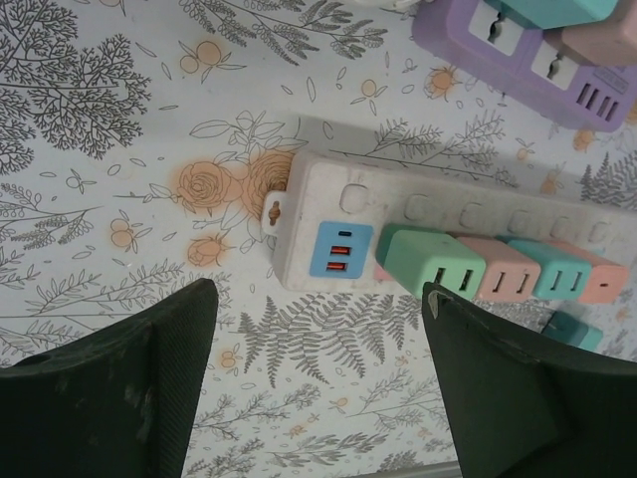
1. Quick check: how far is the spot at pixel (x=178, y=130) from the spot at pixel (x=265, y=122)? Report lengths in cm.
4.6cm.
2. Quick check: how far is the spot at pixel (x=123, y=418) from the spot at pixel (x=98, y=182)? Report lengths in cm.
15.2cm.
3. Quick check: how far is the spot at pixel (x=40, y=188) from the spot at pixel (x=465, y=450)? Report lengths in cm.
21.2cm.
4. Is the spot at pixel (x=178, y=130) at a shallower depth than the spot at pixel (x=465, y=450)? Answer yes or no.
No.
